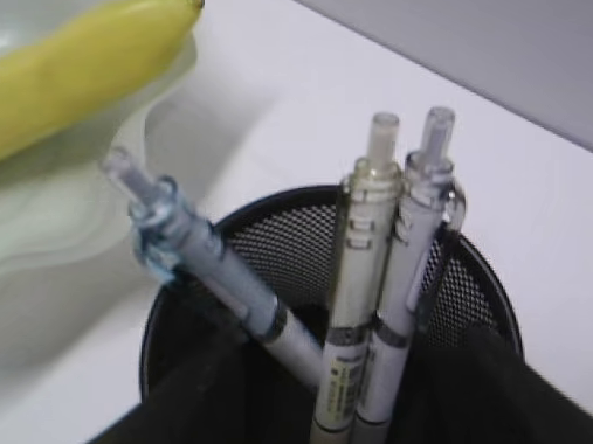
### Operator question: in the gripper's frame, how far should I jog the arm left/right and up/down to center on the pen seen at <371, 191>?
right: 0.5 cm / up: 3.5 cm

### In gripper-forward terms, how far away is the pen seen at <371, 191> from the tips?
1.4 cm

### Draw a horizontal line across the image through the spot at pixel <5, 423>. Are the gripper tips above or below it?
above

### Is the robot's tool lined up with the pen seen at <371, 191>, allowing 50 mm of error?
yep

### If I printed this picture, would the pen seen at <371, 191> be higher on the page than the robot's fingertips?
yep

